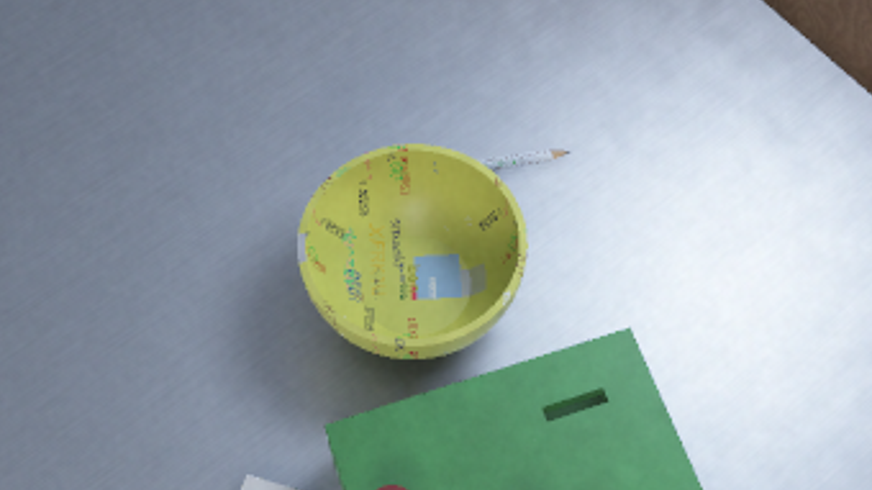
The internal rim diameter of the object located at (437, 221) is 126 mm.
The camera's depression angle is 61 deg.
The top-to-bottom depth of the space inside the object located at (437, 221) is 57 mm.
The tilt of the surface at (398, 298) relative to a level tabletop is 0 deg.
